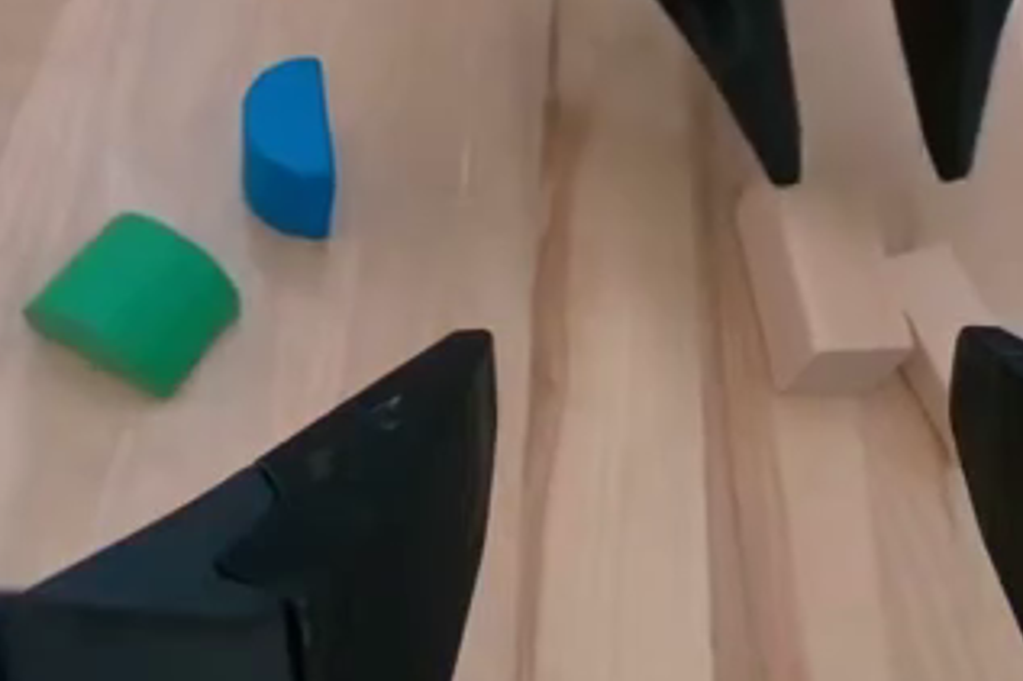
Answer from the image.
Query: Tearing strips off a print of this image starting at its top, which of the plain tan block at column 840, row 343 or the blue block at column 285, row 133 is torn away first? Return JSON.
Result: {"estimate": "the blue block"}
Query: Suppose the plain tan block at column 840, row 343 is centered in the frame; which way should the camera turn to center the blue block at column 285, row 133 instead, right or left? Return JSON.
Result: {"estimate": "left"}
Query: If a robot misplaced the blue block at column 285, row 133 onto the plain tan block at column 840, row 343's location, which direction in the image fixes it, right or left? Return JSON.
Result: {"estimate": "left"}
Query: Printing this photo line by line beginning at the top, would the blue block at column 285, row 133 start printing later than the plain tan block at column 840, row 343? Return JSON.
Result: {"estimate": "no"}
